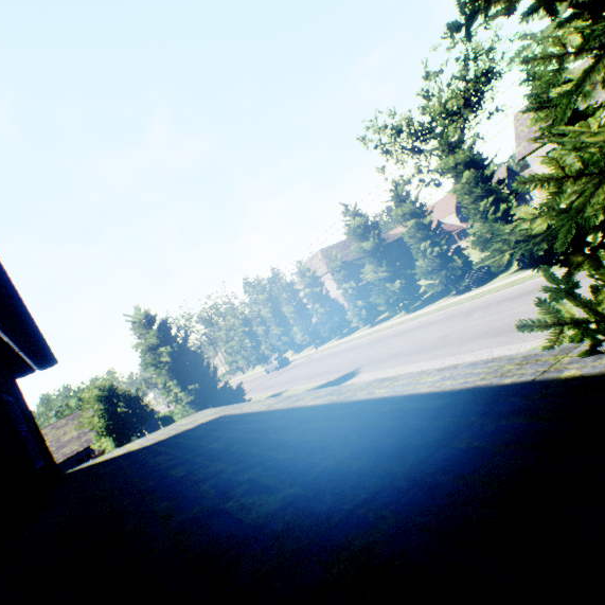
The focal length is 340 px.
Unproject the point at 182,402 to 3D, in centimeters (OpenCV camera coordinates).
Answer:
(-742, 613, 2093)

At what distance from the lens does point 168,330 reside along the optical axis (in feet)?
71.4

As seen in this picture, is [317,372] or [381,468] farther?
[317,372]

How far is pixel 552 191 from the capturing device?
116 inches

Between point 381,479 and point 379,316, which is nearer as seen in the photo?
point 381,479

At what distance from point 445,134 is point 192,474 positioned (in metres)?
27.3

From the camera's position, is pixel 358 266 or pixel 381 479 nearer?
pixel 381 479

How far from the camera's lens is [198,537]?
2.02 meters

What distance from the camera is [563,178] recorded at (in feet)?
9.60

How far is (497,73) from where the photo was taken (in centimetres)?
4008

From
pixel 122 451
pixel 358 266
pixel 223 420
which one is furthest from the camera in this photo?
pixel 358 266

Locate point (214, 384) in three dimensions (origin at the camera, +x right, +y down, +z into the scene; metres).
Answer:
(-5.46, 5.03, 21.01)

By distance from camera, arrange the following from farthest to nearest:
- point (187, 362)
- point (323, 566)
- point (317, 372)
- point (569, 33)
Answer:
point (317, 372) > point (187, 362) > point (569, 33) > point (323, 566)

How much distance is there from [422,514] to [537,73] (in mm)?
25800

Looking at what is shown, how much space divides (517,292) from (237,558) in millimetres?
21347

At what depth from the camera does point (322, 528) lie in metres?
1.65

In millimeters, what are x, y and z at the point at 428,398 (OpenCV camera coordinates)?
(1242, 947, 3407)

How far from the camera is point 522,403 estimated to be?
7.88ft

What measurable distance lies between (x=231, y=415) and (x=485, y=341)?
11040 mm

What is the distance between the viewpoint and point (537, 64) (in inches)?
113

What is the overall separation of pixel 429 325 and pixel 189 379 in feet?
52.8

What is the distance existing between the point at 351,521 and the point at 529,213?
15.5 feet

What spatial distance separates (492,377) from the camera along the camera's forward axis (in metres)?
3.37
